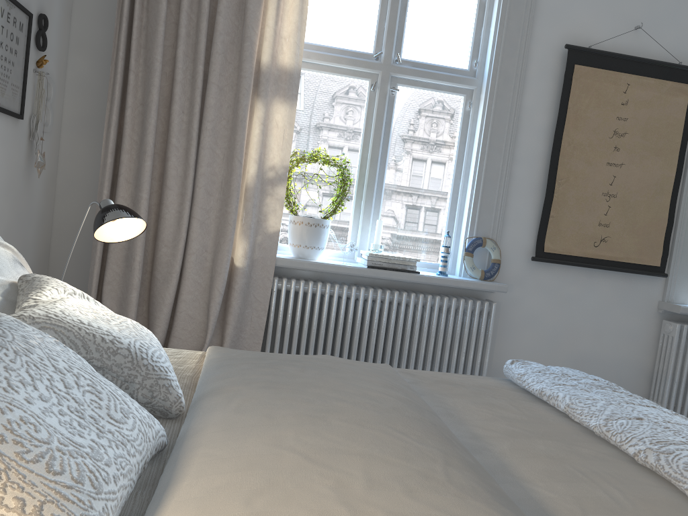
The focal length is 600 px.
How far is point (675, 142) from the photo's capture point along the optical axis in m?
3.21

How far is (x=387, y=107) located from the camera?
3.14 meters

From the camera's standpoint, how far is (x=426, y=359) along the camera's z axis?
10.0ft

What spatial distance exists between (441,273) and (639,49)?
162 cm

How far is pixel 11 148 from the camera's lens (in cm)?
235

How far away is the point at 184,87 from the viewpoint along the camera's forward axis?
2690mm

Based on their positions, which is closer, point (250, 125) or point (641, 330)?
point (250, 125)

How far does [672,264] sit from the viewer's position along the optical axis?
3293mm

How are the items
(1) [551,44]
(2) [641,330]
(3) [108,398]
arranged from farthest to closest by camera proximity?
1. (2) [641,330]
2. (1) [551,44]
3. (3) [108,398]

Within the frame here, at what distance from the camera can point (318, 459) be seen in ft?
2.84

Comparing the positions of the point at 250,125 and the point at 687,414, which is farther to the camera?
the point at 687,414

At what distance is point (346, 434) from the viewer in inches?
38.0

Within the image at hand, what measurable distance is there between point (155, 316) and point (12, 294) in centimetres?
130

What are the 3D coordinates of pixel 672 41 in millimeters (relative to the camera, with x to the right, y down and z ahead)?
(1767, -1220, 3201)

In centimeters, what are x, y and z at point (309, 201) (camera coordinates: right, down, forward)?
(-18, -36, 316)

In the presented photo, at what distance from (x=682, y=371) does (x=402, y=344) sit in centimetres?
156

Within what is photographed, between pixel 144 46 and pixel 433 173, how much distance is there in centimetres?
156

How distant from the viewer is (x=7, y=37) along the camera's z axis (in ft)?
7.18

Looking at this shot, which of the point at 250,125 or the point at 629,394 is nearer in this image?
the point at 629,394

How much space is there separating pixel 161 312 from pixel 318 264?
0.76m

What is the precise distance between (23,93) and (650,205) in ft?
10.1

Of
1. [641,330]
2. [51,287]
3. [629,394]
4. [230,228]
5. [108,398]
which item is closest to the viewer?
[108,398]

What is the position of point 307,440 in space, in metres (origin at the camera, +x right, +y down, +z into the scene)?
(-0.06, 0.27, 0.93)
